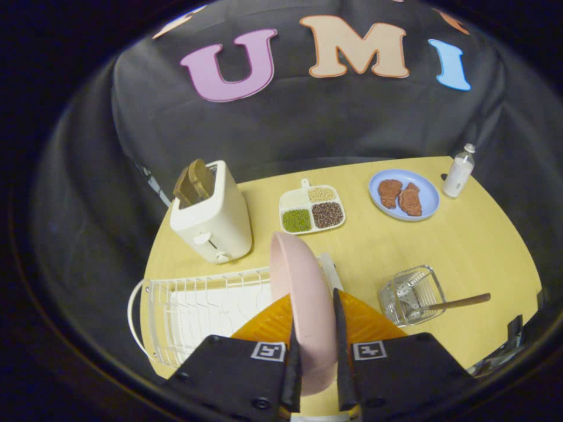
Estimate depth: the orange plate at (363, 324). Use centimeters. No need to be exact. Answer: 8
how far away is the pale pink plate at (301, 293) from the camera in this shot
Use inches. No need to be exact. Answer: 4
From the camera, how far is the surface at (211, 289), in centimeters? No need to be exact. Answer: 40
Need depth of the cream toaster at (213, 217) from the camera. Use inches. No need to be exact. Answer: 13
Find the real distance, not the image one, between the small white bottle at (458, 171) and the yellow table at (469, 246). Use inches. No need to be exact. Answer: 10
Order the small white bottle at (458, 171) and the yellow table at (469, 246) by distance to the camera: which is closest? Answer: yellow table
